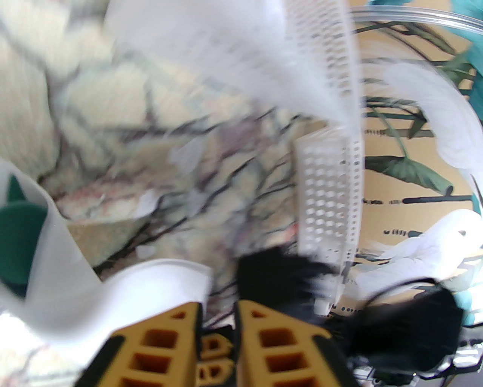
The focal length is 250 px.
<question>Imagine someone sliding the napkin at [124, 287] over to the dark teal-green utensil at [15, 234]. Right or left, in the image?</question>
<answer>Left.</answer>
<question>The napkin at [124, 287] is the goal; which way does the dark teal-green utensil at [15, 234] move relative to the camera: farther or closer?</question>
<answer>Farther.</answer>
<question>Which vertical direction in the image takes the gripper away from the dark teal-green utensil at [15, 234], down or up?</question>
<answer>Down.</answer>
